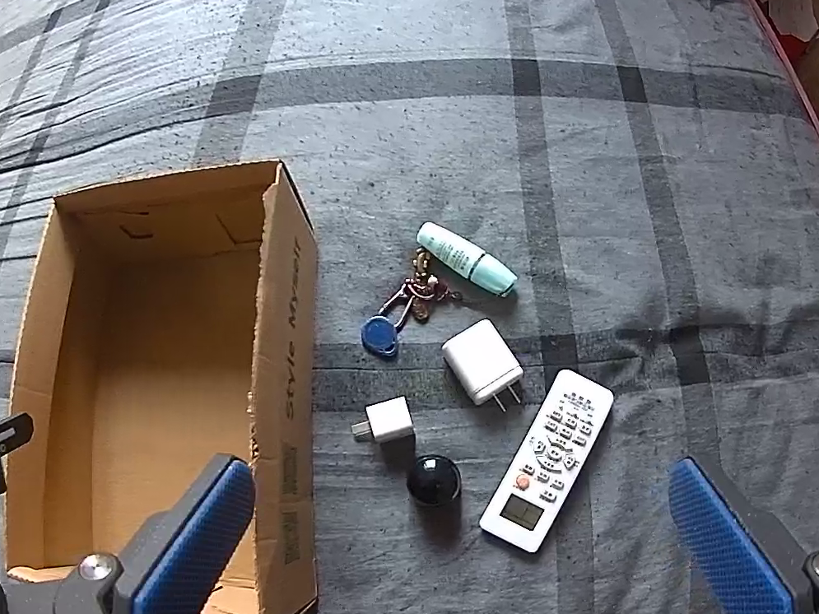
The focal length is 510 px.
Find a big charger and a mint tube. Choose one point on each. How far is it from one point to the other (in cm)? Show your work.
Big charger: at (481, 359), depth ~ 36.9 cm
Mint tube: at (466, 258), depth ~ 39.6 cm
Difference across the image ~ 7.7 cm
Depth difference = 39.6 - 36.9 = 2.7 cm
Straight-line distance = sqrt(difference across the image**2 + depth difference**2) = sqrt(7.7**2 + 2.7**2) = 8.2 cm
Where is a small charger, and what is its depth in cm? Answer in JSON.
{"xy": [388, 421], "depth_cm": 35.0}
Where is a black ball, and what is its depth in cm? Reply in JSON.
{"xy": [432, 479], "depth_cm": 32.7}
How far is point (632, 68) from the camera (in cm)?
49.3
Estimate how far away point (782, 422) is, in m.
0.368
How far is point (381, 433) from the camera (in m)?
0.346
